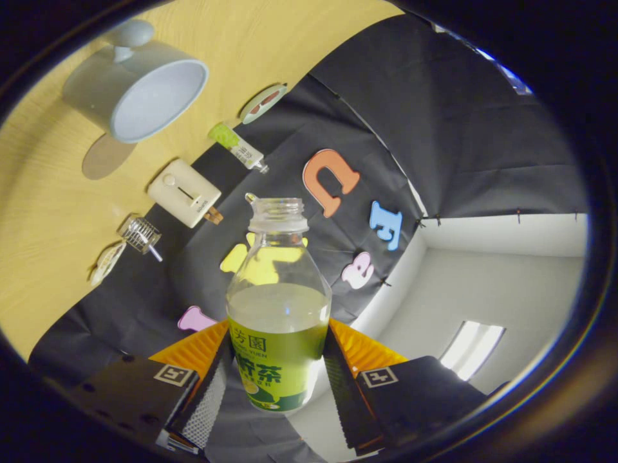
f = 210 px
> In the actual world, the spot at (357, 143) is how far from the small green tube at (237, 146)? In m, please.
0.721 m
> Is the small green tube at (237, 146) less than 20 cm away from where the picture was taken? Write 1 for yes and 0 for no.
0
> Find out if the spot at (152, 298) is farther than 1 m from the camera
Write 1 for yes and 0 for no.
0
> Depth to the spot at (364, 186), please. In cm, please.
104.6 cm
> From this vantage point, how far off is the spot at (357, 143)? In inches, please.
38.3 in
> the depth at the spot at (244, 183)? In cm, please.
74.0 cm
